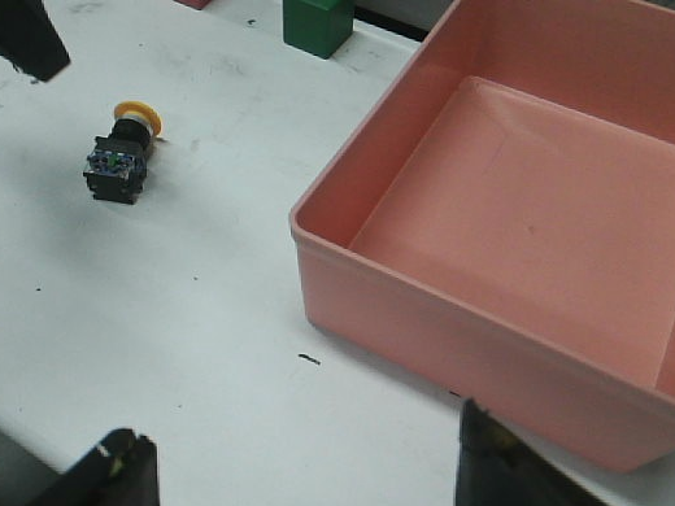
gripper approach offset of the pink bin at (x=504, y=234) = 14 inches
gripper approach offset of the yellow cap = 17 inches
TCP correction for the yellow cap = 5 inches left, 1 inch up
required lateral move for the pink bin at (x=504, y=234) = Right
